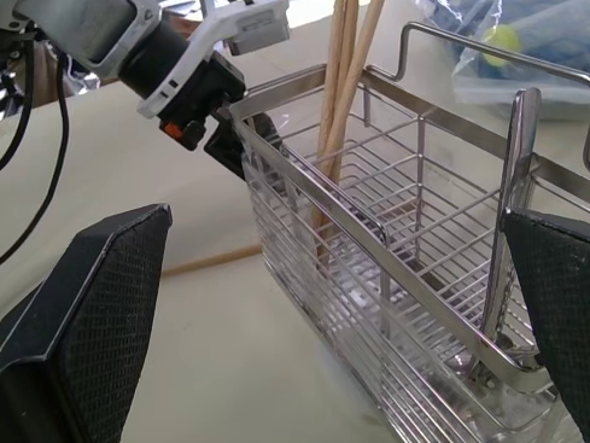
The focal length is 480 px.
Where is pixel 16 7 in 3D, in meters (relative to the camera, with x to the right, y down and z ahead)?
(-0.150, -0.115, 0.240)

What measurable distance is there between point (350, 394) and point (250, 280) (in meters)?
0.11

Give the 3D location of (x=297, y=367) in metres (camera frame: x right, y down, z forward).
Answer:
(0.001, 0.088, 0.294)

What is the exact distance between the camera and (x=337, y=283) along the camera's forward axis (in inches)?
9.45

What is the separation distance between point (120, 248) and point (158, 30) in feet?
0.75

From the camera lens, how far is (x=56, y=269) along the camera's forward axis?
2.66 inches

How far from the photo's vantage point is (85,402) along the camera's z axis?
0.203 feet

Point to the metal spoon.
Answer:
(513, 194)

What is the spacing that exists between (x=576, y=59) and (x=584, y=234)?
455mm

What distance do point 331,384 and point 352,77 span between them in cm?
17.6

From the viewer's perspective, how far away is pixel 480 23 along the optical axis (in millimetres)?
496

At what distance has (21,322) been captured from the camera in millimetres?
59

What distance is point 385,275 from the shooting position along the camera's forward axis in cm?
17.4

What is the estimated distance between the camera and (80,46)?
0.26 m

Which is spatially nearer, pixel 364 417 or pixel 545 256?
pixel 545 256

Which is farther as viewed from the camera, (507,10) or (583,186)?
(507,10)

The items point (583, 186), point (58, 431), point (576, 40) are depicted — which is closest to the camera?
point (58, 431)

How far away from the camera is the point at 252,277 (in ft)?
1.16
